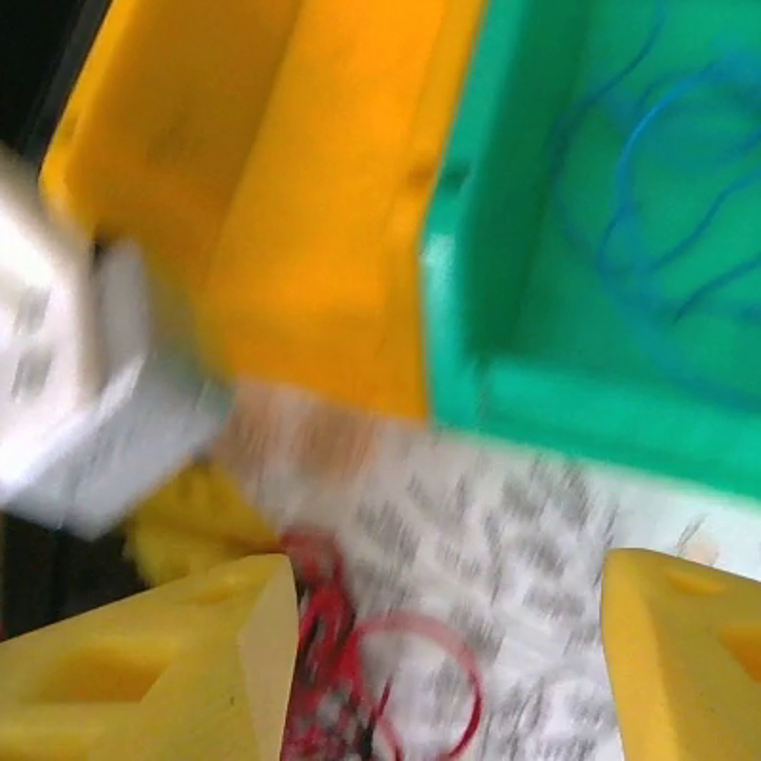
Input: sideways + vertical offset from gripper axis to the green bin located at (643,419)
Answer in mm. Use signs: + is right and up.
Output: (51, -34)
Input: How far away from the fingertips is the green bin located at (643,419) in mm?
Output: 108
